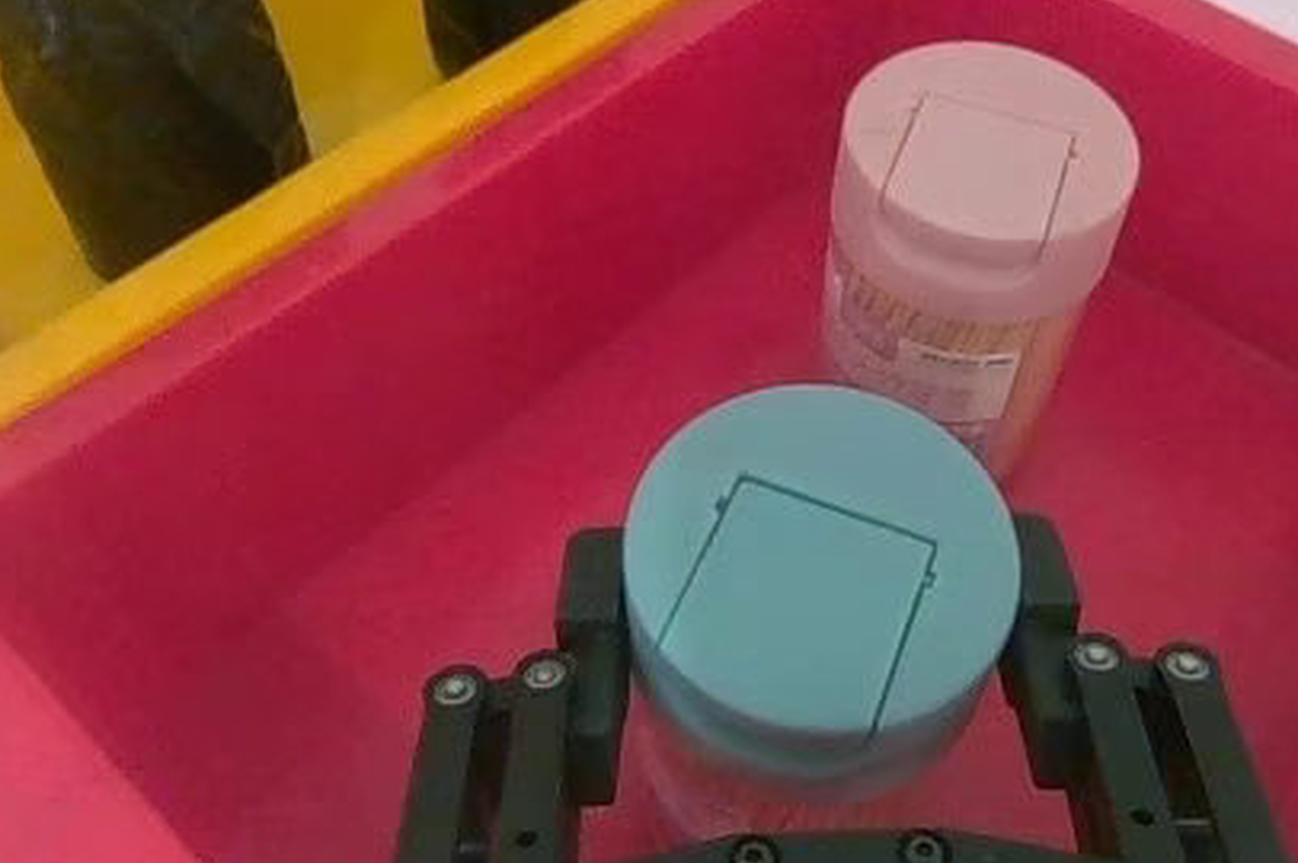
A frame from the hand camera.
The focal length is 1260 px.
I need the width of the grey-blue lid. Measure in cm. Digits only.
4.7
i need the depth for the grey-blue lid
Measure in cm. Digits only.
14.9
